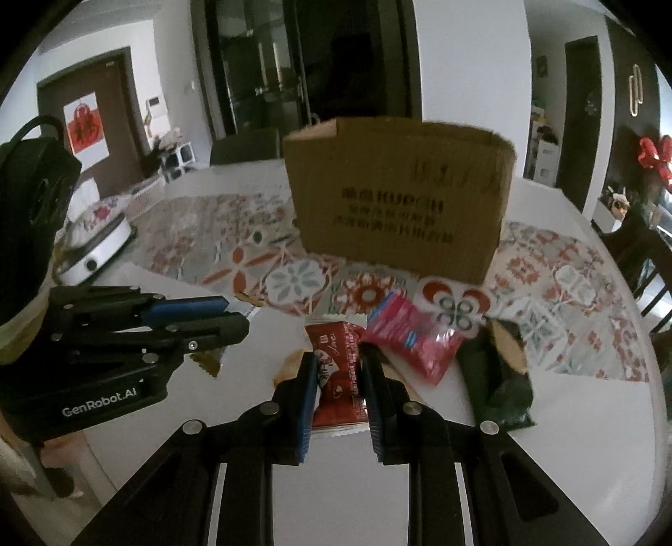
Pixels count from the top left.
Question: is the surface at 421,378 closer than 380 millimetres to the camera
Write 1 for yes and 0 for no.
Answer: 1

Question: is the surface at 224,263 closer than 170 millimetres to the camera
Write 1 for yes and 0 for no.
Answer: 0

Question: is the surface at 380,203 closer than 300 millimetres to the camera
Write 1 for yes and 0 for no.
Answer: 1

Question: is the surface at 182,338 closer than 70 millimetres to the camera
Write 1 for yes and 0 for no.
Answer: 0

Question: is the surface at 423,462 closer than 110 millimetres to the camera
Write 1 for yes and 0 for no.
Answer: 1

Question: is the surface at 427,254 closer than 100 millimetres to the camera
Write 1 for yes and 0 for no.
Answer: 0

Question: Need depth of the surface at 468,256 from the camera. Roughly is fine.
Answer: 239 millimetres.

